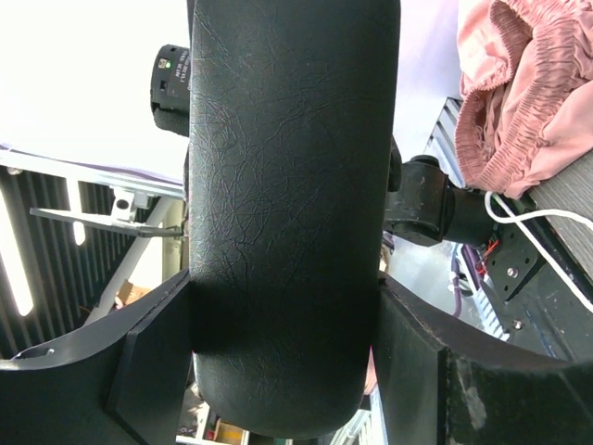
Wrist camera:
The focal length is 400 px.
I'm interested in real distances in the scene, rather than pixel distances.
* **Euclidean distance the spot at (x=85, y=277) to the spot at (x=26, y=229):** 934 millimeters.
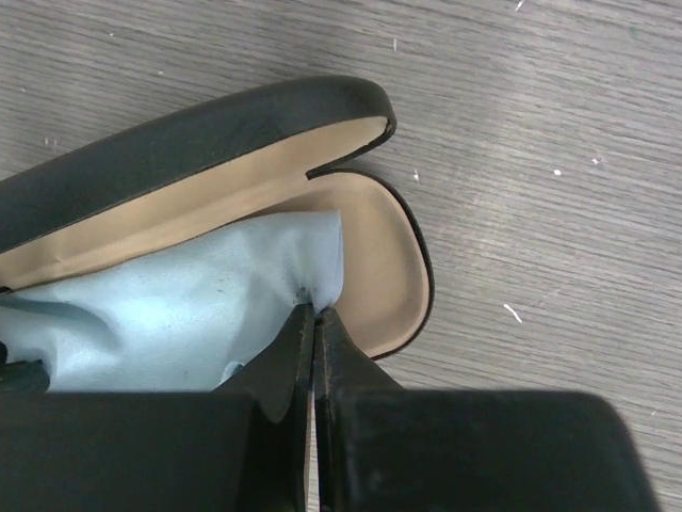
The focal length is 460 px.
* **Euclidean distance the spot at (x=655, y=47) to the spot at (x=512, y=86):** 41 millimeters.
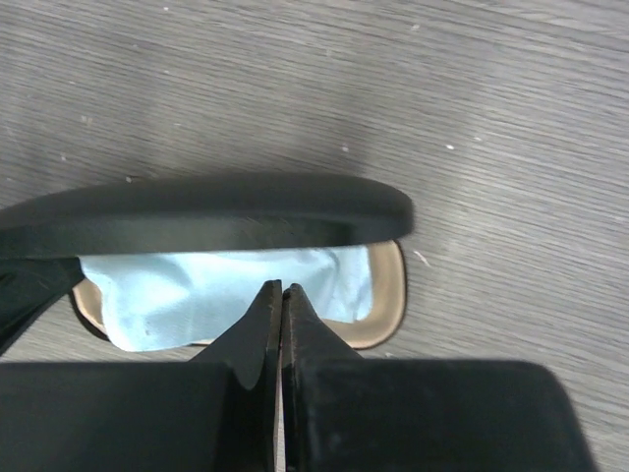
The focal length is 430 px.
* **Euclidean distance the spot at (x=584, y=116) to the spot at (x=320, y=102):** 108 millimeters.
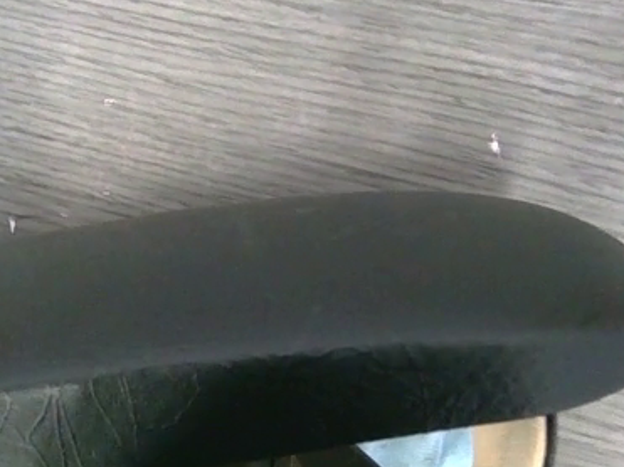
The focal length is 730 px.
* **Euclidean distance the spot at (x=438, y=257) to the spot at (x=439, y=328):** 12 millimeters.
